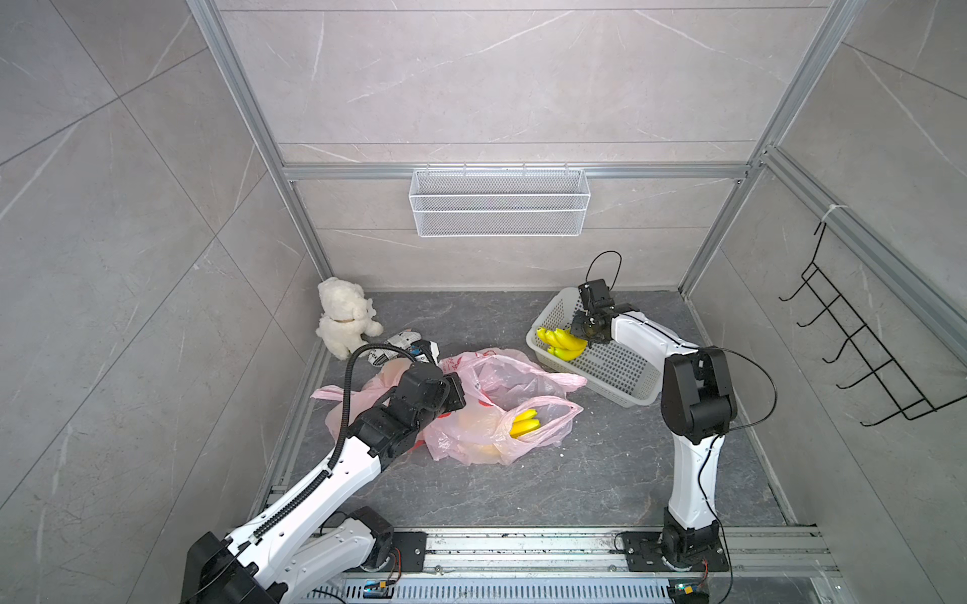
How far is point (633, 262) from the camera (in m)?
1.193
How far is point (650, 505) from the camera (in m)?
0.810
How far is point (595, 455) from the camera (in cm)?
88.2
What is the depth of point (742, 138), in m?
0.895
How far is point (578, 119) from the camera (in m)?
0.851
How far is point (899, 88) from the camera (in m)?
0.619
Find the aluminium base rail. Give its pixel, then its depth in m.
(483, 565), 0.742 m
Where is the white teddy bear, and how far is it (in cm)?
(347, 323), 99.7 cm
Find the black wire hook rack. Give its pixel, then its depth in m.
(874, 364), 0.659 m
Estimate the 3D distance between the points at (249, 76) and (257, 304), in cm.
49.7
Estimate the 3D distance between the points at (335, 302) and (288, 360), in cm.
23.9
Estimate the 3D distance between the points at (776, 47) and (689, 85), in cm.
16.7
